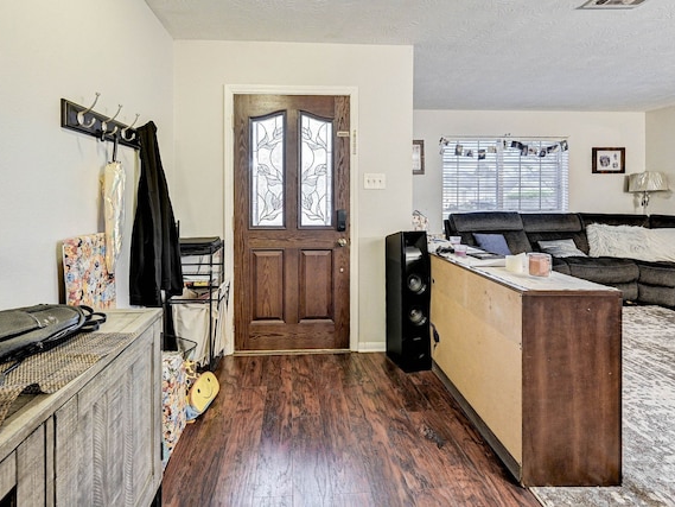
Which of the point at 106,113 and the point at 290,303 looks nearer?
the point at 106,113

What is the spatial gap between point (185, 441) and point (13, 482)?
157cm

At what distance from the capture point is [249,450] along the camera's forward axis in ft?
7.15

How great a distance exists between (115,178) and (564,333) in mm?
2057

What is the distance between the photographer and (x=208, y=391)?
2.63 m

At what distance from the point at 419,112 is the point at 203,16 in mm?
3467

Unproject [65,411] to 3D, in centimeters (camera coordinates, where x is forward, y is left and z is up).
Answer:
(97, 56, -32)

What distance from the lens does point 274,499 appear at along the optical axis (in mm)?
1812

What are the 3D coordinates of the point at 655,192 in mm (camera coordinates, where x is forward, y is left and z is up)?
(6135, -4073, 775)

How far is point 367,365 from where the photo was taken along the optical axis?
3389mm

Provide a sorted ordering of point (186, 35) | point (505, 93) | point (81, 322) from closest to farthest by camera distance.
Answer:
1. point (81, 322)
2. point (186, 35)
3. point (505, 93)

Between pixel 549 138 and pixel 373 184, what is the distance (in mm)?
3490

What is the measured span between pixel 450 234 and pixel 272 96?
9.11 feet

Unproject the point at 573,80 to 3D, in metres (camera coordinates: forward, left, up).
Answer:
(4.54, -2.24, 1.65)

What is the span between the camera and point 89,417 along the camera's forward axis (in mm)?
1086

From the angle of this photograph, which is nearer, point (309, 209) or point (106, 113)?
point (106, 113)

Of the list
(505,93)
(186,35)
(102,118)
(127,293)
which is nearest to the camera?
(102,118)

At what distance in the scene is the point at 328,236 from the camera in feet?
12.0

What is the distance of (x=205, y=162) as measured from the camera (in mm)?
3560

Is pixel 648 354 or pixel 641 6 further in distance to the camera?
pixel 648 354

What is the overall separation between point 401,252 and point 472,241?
2345 millimetres

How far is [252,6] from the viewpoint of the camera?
288cm

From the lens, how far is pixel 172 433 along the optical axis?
2.16 m
